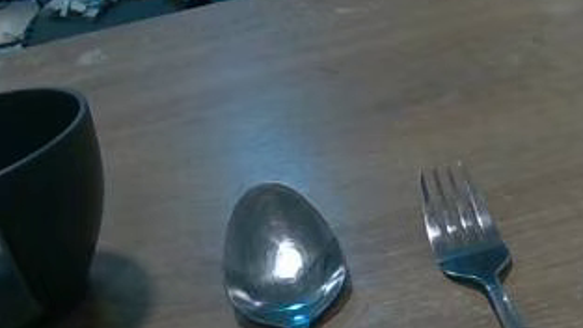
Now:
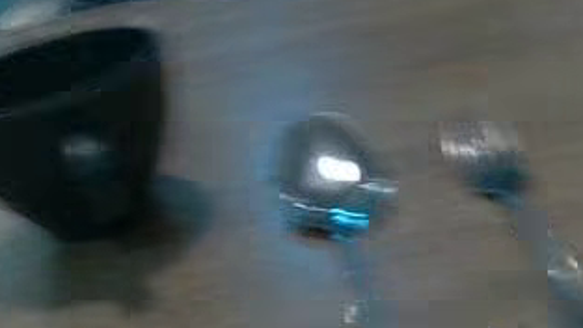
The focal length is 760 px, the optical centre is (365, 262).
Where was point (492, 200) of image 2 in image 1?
[463, 286]
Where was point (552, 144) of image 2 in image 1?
[529, 213]
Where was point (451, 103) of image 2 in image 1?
[418, 159]
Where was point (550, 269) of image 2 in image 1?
out of view
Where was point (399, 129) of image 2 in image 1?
[360, 192]
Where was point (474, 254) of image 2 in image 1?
out of view
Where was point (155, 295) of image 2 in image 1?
out of view
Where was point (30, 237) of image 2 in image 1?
out of view
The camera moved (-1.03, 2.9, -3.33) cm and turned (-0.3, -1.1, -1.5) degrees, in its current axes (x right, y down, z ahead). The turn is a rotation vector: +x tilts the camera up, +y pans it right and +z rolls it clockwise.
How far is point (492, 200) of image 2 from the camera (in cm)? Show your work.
In image 1: (463, 286)
Lens distortion: small
Without the rotation = (463, 286) rotated by (0.3, 1.1, 1.5) degrees = (477, 285)
Shift in y = 285 - 200 = 85 px
Pixels from centre = 285 - 262 = 23 px
Depth = (focal length * move down - pixels from centre * move ahead) / shift = (760 * 2.9 - 23 * (-3.33)) / 85 = (2204 - (-76.59)) / 85 = 2280.59 / 85 = 26.8 cm
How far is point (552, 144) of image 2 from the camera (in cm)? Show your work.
In image 1: (529, 213)
Lens distortion: small
Without the rotation = (529, 213) rotated by (0.3, 1.1, 1.5) degrees = (546, 213)
Shift in y = 213 - 144 = 69 px
Pixels from centre = 213 - 262 = -49 px
Depth = (focal length * move down - pixels from centre * move ahead) / shift = (760 * 2.9 - (-49) * (-3.33)) / 69 = (2204 - 163.17) / 69 = 2040.83 / 69 = 29.6 cm
